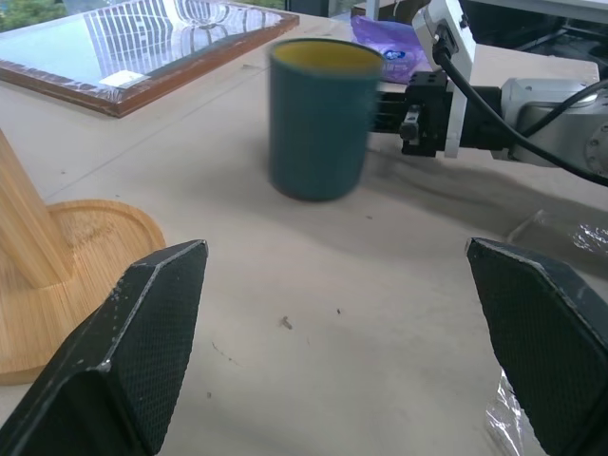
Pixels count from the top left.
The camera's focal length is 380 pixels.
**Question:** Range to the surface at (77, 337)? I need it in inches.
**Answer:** The surface at (77, 337) lies at roughly 2.4 in from the camera.

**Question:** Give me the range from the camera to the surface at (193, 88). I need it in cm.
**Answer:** The camera is separated from the surface at (193, 88) by 43.1 cm.

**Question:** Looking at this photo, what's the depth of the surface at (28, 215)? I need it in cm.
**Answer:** Measured from the camera, the surface at (28, 215) is 17.8 cm away.

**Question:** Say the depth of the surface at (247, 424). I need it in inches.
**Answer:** Seen from the camera, the surface at (247, 424) lies at a depth of 6.4 in.

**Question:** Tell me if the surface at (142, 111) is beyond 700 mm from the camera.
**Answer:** No

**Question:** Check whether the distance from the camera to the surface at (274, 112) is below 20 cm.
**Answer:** No

